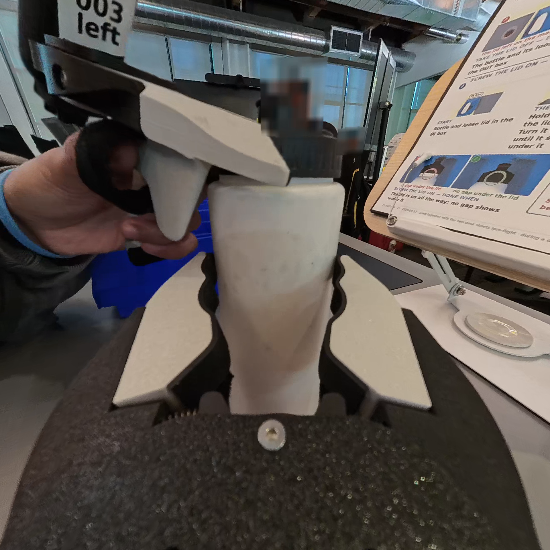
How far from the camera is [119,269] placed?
11.32 inches

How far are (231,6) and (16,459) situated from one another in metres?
5.68

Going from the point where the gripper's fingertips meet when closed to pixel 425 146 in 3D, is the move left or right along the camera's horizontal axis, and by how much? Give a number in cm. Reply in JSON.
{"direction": "right", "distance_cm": 18.4}

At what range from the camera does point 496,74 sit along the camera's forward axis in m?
0.24

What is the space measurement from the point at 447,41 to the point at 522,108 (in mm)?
5938

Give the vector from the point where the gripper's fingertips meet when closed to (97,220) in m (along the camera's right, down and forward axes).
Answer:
(-0.121, -0.027, 0.015)

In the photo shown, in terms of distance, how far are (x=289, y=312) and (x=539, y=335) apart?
35.1 cm

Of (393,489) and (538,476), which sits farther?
(538,476)

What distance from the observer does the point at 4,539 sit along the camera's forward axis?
0.129ft

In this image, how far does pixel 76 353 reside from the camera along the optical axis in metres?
0.26

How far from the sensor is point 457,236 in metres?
0.20

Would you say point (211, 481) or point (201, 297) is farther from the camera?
point (201, 297)

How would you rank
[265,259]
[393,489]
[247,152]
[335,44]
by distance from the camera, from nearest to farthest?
1. [393,489]
2. [247,152]
3. [265,259]
4. [335,44]

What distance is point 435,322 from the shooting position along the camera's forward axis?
0.999 feet

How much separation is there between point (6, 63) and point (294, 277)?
222.71 inches

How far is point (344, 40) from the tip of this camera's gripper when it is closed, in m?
5.71

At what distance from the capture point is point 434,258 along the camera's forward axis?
11.44 inches

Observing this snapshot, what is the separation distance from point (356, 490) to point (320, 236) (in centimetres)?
8.5

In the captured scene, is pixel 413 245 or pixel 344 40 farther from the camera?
pixel 344 40

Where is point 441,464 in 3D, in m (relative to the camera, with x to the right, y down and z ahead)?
(0.035, 0.040, 0.048)

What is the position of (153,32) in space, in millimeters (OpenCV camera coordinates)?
(-1944, -3891, 3707)

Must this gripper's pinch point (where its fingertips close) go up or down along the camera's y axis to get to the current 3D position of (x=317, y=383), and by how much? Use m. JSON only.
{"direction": "down", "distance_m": 0.082}

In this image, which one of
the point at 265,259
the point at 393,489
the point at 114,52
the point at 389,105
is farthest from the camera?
the point at 389,105

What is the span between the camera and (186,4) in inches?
126.81

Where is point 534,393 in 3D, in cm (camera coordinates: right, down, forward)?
(23.6, 10.8, 21.0)

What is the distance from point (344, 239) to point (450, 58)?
5.82 m

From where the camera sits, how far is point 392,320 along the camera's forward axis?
0.273ft
